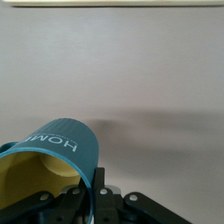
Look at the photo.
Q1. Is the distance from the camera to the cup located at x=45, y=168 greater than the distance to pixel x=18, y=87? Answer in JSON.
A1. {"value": false}

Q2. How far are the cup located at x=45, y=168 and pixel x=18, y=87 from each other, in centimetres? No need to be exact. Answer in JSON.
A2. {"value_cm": 17}

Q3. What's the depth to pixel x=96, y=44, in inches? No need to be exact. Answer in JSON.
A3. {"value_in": 11}

